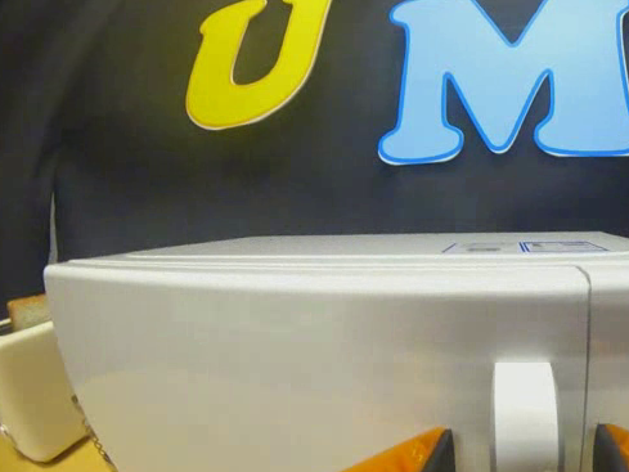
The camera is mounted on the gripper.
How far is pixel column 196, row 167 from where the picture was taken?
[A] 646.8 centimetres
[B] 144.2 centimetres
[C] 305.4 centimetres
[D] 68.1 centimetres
[D]
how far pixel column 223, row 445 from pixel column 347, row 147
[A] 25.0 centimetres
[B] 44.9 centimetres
[B]
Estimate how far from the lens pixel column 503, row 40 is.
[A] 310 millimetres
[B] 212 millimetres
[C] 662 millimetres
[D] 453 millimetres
[D]
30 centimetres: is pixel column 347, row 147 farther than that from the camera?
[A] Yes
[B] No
[A]
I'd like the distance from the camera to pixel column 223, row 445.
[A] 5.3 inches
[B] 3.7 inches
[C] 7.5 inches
[C]
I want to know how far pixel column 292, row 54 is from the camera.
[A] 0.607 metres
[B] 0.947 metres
[A]
